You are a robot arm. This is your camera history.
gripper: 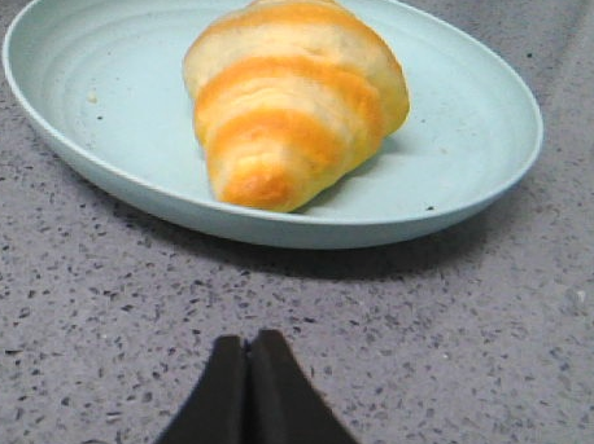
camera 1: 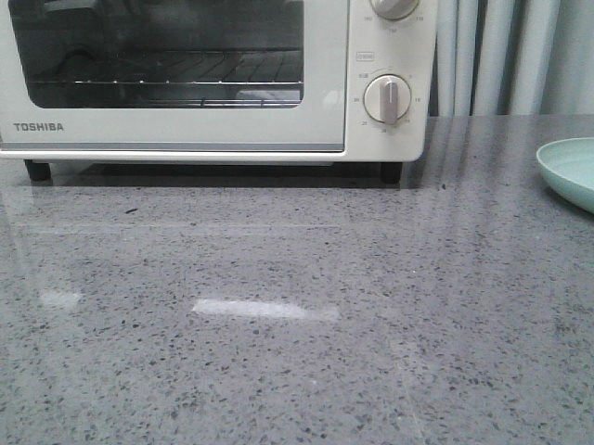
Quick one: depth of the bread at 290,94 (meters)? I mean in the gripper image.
0.208
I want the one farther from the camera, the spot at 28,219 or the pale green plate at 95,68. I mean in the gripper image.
pale green plate at 95,68
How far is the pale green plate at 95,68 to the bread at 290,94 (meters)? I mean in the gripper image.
0.100
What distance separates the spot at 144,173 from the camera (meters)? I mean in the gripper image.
0.217
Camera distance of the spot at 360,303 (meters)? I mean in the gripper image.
0.191
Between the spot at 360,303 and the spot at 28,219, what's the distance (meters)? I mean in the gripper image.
0.105
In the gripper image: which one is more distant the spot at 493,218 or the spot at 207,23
spot at 207,23
